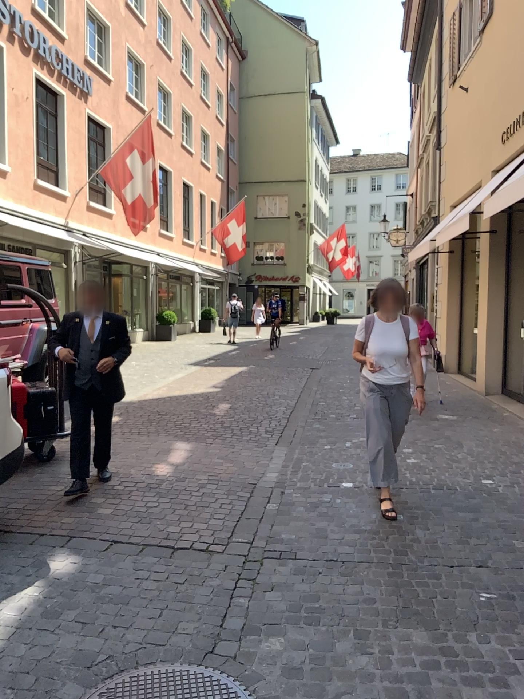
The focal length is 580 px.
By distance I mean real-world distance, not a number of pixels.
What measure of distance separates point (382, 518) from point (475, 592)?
3.56 feet

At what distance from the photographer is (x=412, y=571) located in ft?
10.9

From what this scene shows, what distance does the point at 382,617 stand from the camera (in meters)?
2.85

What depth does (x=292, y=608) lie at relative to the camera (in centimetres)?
295

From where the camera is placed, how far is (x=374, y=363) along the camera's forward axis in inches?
174

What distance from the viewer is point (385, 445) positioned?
4480 mm

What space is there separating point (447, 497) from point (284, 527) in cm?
137

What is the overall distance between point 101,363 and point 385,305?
2247 mm

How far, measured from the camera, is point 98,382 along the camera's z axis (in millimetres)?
4652

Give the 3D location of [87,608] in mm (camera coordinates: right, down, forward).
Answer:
(-871, 1295, 2896)

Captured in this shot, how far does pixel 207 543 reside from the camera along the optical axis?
146 inches

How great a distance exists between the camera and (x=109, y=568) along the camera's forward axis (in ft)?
10.9

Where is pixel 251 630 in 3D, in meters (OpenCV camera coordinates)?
(-0.06, 1.34, 2.76)

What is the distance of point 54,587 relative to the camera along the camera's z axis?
122 inches

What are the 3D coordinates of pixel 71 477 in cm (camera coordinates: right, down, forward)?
(-151, 103, 460)

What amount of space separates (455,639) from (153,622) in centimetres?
141
